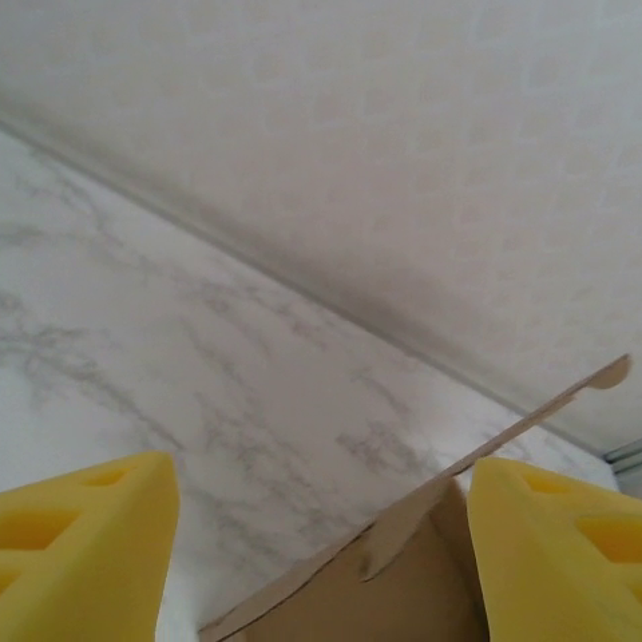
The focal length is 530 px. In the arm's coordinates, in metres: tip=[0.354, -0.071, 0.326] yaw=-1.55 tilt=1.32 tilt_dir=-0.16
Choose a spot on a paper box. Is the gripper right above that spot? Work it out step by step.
Paper box: pixel (389, 594)
Spot straight below the gripper: below the image
Error right in the image ≈ 0.292 m
Error up in the image ≈ 0.094 m
Image right, in the arm's axes = (cos(yaw), sin(yaw)) = (cos(-1.55), sin(-1.55)) = (0.021, -1.000)
Image up, in the arm's axes = (-sin(yaw), cos(yaw)) = (1.000, 0.021)
Move = error right * image right + error up * image up = 0.292 * (0.021, -1.000) + 0.094 * (1.000, 0.021) = (0.100, -0.290) m
Goal = tip + move = (0.354, -0.071) + (0.100, -0.290) = (0.454, -0.361) m
Distance to move = sqrt(0.100^2 + (-0.290)^2) = 0.307 m
Lined up (within 0.02 m)? 0.307 >= 0.02, so no
